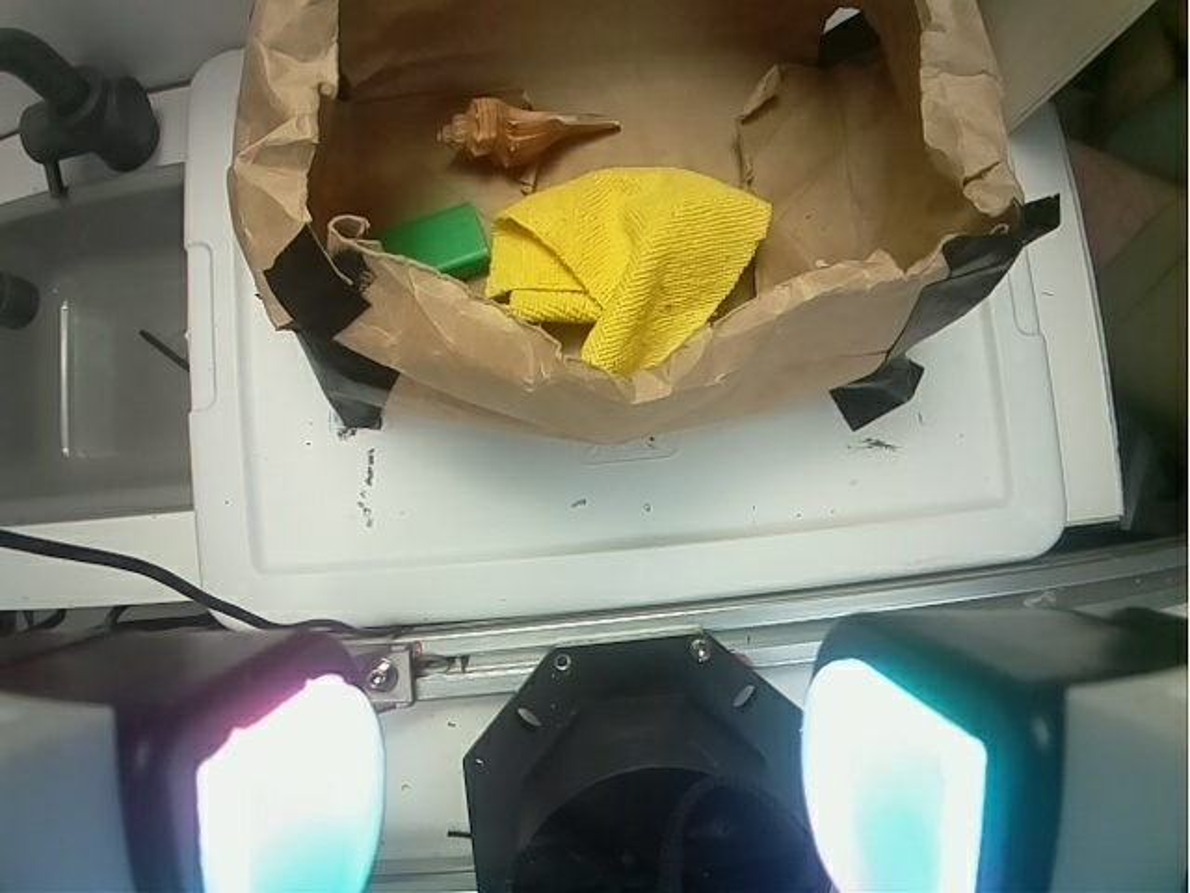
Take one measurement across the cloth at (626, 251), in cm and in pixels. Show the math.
True span ≈ 9.3 cm
Opposite edges: (534, 194), (717, 308)
Span in pixels = √((717 - 534)² + (308 - 194)²) = 216 px
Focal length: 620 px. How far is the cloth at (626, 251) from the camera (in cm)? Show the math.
Depth = focal length · true span / span in pixels = 620 · 9.3 / 216 = 26.7 cm
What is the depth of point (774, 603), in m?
0.278
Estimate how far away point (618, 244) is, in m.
0.259
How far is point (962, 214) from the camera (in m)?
0.178
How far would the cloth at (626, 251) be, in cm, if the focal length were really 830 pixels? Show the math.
Depth = focal length · true span / span in pixels = 830 · 9.3 / 216 = 35.7 cm
